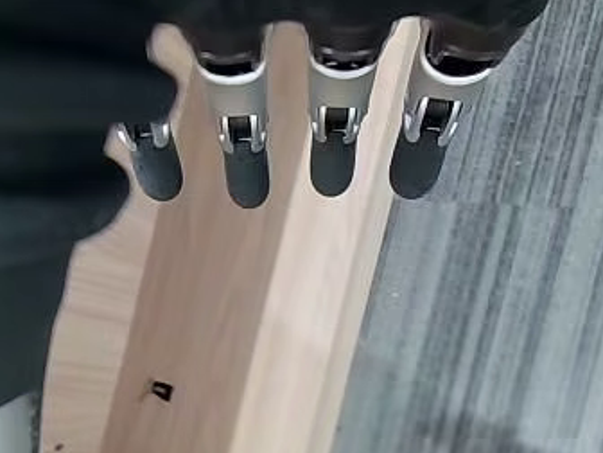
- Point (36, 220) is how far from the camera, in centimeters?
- 5.0 centimeters
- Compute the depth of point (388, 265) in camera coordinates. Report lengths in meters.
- 0.717 meters
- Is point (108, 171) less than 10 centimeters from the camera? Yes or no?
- Yes
